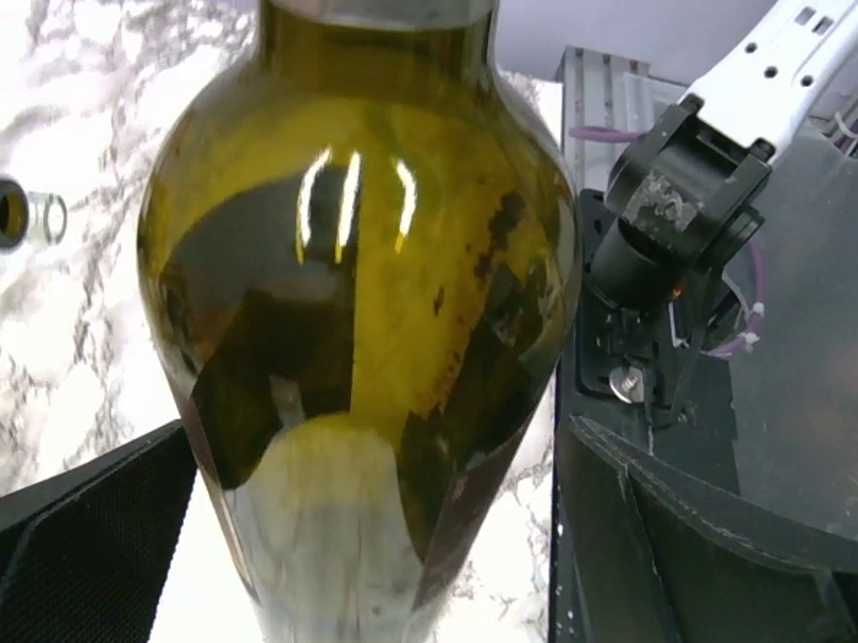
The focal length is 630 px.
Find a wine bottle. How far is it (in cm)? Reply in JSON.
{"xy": [360, 260], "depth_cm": 7.8}
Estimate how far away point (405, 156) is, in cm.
7.5
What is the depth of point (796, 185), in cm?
58.4
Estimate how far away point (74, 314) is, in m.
0.398
